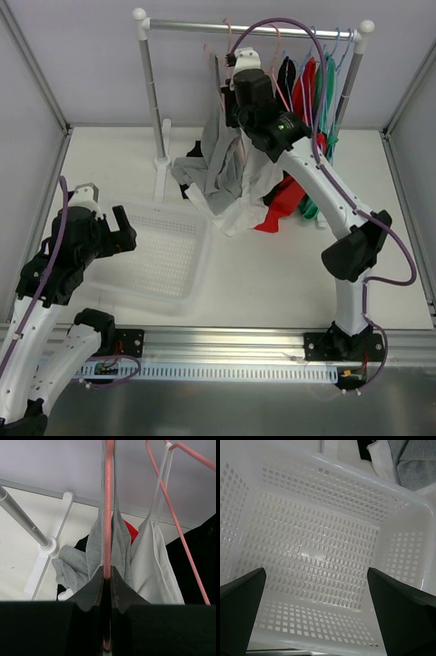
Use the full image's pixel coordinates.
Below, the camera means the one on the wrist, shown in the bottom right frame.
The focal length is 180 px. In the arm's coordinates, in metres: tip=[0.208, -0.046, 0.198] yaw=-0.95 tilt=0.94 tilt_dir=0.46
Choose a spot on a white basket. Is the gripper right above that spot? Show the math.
White basket: at (353, 474)
Where the gripper would land: (296, 563)
Error right in the picture ≈ 0.075 m
Error up in the picture ≈ 0.134 m
Picture right, in the arm's axes = (cos(yaw), sin(yaw)) = (cos(-0.95), sin(-0.95)) = (0.582, -0.813)
Picture up, in the arm's axes = (-sin(yaw), cos(yaw)) = (0.813, 0.582)
Move = error right × picture right + error up × picture up = 0.075 × (0.582, -0.813) + 0.134 × (0.813, 0.582) = (0.153, 0.017) m
New position = tip + move = (0.208, -0.046) + (0.153, 0.017) = (0.361, -0.029) m
Length of the move = √(0.153² + 0.017²) = 0.154 m
Lined up (within 0.02 m)? 0.154 ≥ 0.02, so no
